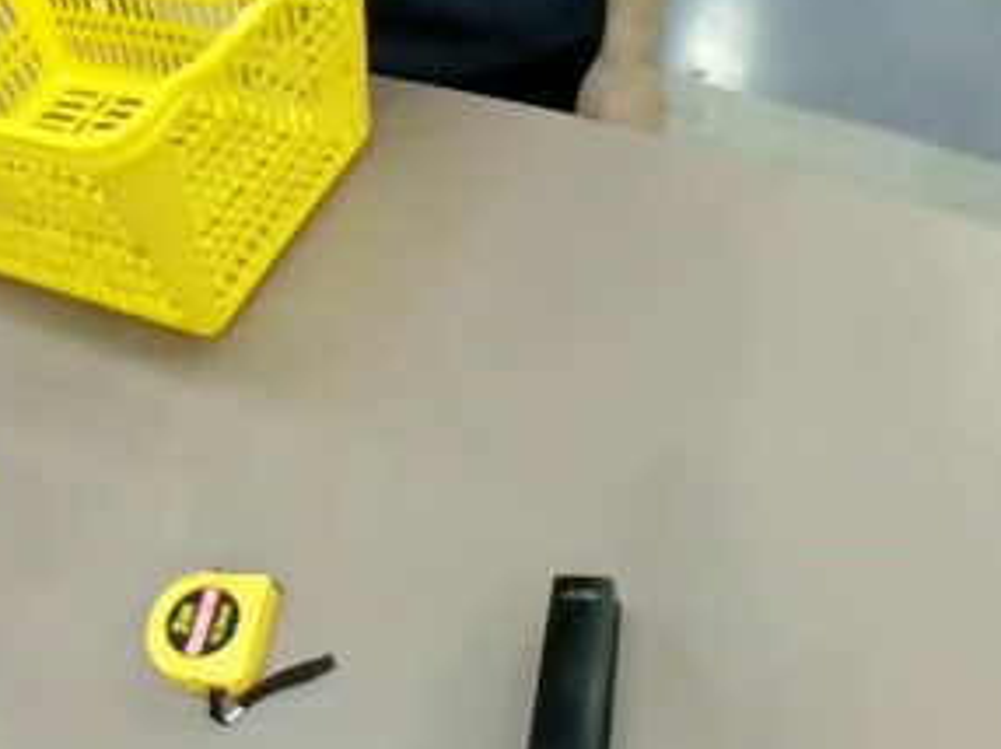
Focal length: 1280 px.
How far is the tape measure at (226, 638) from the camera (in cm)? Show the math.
Physical span ≈ 7.2 cm
Edges: (184, 579), (268, 695)
Apparent span = √((268 - 184)² + (695 - 579)²) = 143 px
Depth = focal length × physical span / apparent span = 1280 × 7.2 / 143 = 64.4 cm
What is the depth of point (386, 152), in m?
0.79
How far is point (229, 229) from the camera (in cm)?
68.7
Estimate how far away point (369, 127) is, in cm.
79.3
